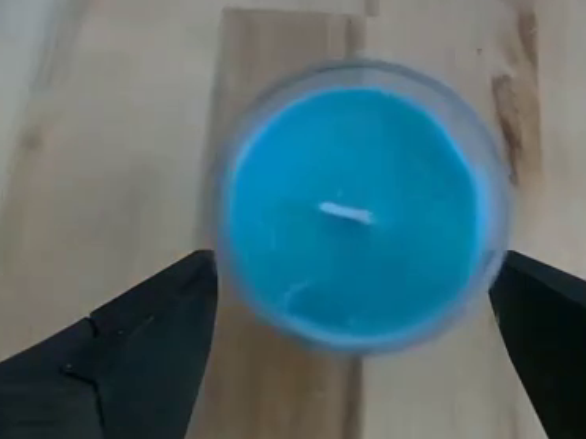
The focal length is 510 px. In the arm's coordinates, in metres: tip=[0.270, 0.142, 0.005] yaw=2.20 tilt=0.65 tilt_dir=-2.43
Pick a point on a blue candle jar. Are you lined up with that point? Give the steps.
Blue candle jar: at (363, 202)
Where the gripper would land if lowered straight down: (364, 268)
Error right in the image ~ 0.000 m
Error up in the image ~ 0.010 m
Image right, in the arm's axes = (cos(yaw), sin(yaw)) = (cos(2.20), sin(2.20)) = (-0.589, 0.808)
Image up, in the arm's axes = (-sin(yaw), cos(yaw)) = (-0.808, -0.589)
Move = error right * image right + error up * image up = 0.000 * (-0.589, 0.808) + 0.010 * (-0.808, -0.589) = (-0.008, -0.006) m
Target = tip + move = (0.270, 0.142) + (-0.008, -0.006) = (0.262, 0.136) m
Length of the move = sqrt((-0.008)**2 + (-0.006)**2) = 0.010 m
Lined up (within 0.02 m)? 0.010 < 0.02, so yes
